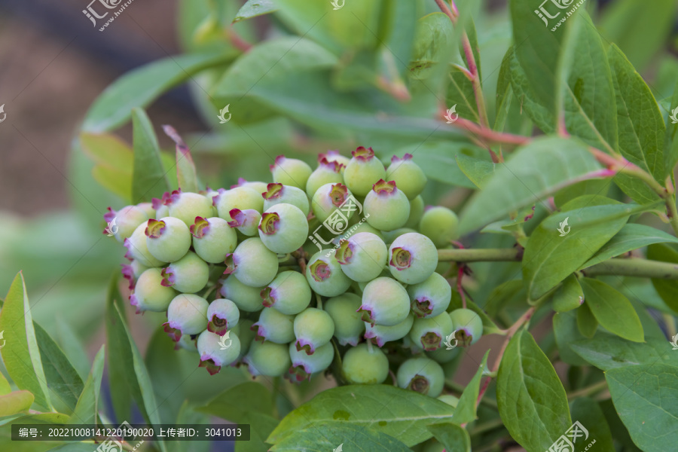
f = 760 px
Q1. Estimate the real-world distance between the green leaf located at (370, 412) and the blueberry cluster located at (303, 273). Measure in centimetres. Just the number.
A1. 3.4

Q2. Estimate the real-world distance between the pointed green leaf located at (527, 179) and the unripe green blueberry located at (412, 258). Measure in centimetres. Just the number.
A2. 3.7

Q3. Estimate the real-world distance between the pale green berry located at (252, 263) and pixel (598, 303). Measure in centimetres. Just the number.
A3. 7.7

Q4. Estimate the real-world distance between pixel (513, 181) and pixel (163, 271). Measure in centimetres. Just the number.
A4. 7.7

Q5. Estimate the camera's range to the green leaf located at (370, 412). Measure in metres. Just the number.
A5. 0.167

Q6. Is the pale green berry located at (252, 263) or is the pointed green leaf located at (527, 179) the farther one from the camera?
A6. pale green berry

